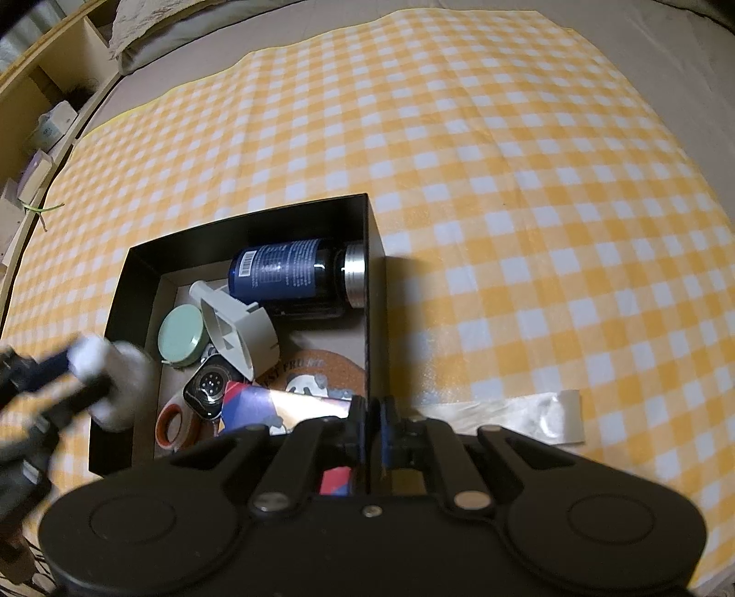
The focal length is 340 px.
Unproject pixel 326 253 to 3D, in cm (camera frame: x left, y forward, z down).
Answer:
(2.8, 19.7, -3.8)

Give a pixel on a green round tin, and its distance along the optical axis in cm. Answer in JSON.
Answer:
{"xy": [182, 335], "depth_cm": 23.8}

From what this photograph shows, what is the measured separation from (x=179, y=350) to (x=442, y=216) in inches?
8.91

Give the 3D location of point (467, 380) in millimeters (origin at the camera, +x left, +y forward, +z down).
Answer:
(-56, 203, 38)

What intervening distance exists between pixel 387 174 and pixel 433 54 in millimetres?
226

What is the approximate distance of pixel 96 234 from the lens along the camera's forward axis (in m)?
0.337

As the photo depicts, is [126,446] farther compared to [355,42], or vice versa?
[355,42]

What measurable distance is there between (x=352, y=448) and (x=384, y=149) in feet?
0.895

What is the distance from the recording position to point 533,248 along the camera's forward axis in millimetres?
223

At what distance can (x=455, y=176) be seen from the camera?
0.258m

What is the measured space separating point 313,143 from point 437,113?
127 millimetres

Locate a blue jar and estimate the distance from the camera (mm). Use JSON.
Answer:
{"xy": [294, 280], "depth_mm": 194}

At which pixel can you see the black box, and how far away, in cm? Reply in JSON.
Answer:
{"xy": [257, 221], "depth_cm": 20.4}

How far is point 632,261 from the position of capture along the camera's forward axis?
0.204 metres

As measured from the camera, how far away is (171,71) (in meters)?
0.503

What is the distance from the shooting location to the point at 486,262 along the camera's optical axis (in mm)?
227

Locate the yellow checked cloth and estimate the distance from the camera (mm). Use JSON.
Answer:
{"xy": [506, 161], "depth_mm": 255}

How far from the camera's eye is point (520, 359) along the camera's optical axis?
200 mm

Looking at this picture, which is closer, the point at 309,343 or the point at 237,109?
the point at 309,343

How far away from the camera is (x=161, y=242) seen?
216mm

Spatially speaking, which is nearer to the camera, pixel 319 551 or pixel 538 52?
pixel 319 551
